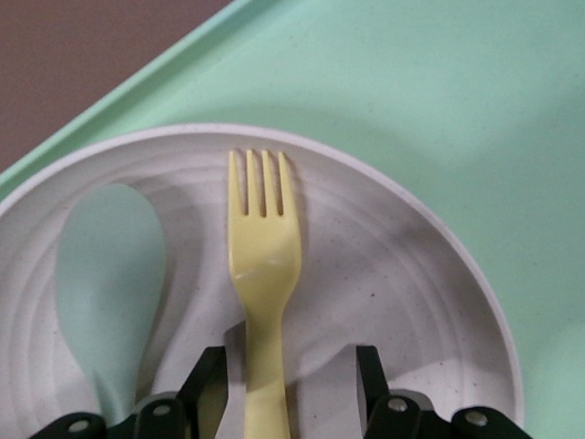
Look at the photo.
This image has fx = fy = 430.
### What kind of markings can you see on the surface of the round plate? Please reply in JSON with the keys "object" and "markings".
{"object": "round plate", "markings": "concentric ridges and small dark specks"}

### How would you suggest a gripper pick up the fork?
Close the jaws gently on either side of its handle, keeping clear of the tines, and lift it straight up.

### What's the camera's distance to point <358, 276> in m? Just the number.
0.155

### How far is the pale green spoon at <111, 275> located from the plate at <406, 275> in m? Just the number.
0.100

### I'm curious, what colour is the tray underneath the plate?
Pale mint green

